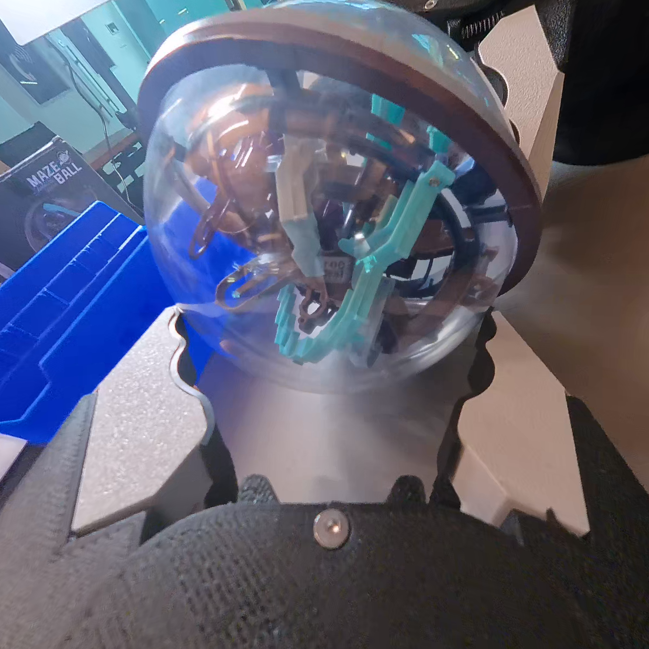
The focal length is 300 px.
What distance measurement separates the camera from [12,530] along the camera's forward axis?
0.179 ft

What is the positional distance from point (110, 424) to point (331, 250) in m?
0.074

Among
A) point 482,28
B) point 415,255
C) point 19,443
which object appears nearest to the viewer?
point 415,255

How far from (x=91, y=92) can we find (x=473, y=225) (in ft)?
19.692

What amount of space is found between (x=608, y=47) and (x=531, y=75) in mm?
149

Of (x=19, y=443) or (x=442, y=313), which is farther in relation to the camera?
(x=19, y=443)

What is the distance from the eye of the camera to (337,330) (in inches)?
3.91

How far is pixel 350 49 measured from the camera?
0.063m

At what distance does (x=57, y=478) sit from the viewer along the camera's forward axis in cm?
6.3

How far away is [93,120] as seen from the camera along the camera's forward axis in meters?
4.126

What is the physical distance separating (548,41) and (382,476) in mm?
211

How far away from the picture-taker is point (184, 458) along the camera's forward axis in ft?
0.214

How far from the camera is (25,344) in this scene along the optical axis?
0.306 meters

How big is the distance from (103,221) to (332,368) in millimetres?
417

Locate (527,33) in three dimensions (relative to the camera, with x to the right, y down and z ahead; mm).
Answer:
(89, -127, 127)

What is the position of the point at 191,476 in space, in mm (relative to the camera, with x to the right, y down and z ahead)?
(-29, 33, 65)

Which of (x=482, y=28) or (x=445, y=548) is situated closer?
(x=445, y=548)

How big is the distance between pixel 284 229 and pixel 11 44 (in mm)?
5798

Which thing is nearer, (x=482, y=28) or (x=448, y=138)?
(x=448, y=138)

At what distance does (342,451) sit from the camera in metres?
0.170

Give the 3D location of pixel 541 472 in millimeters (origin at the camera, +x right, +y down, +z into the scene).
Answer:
(46, 31, 61)

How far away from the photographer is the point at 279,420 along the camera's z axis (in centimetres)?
20.0

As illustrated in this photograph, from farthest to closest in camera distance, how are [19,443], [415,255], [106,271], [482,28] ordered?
[106,271] > [19,443] > [482,28] > [415,255]
